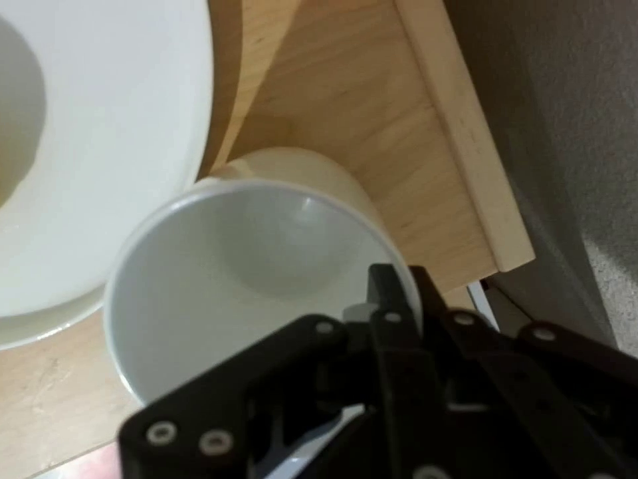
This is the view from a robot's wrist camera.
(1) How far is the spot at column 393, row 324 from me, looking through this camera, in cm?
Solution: 12.4
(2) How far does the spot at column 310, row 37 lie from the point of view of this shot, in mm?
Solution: 205
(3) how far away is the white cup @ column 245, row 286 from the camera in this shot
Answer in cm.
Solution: 21.7
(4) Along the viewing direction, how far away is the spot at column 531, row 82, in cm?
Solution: 37.0
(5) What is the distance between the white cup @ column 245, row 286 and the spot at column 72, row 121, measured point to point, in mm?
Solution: 104
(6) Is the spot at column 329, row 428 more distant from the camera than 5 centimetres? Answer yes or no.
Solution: yes
